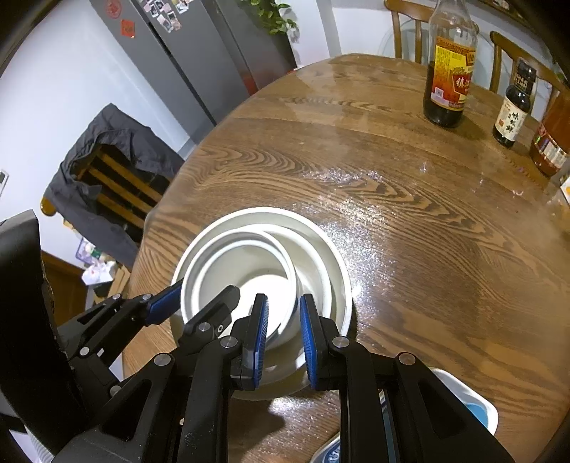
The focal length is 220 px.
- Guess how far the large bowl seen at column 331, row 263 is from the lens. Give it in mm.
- 141 mm
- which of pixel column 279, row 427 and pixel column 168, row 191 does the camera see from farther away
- pixel column 168, row 191
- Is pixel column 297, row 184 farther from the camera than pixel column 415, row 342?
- yes
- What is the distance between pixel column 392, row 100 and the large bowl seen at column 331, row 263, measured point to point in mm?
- 297 mm
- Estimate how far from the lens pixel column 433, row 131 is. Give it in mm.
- 216 mm
